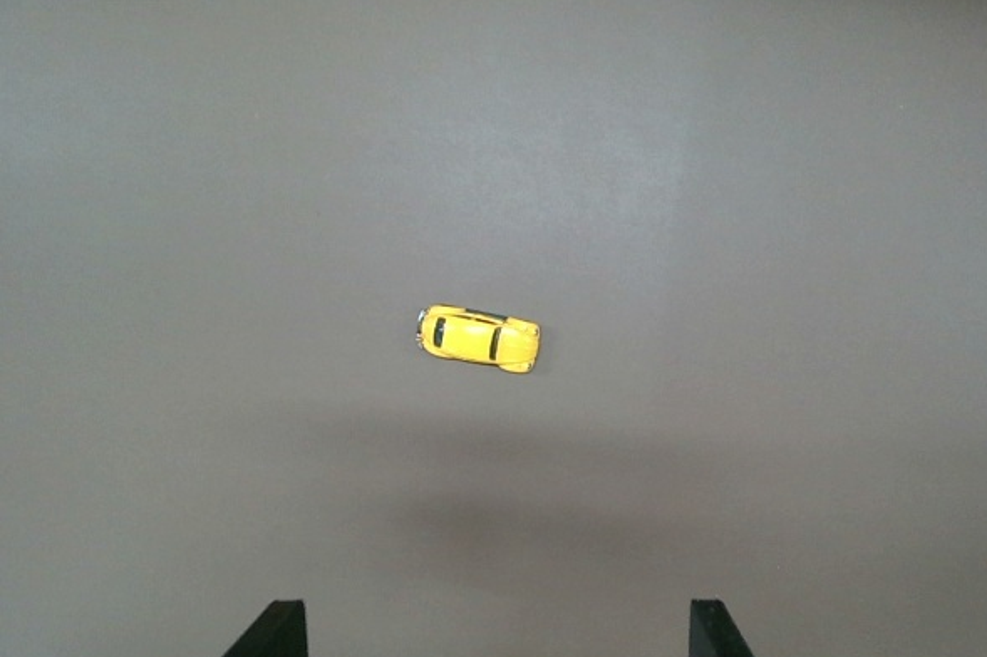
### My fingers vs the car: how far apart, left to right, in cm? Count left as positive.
+6.4

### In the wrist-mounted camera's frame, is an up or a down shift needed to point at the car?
up

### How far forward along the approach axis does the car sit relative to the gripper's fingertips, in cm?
40.6

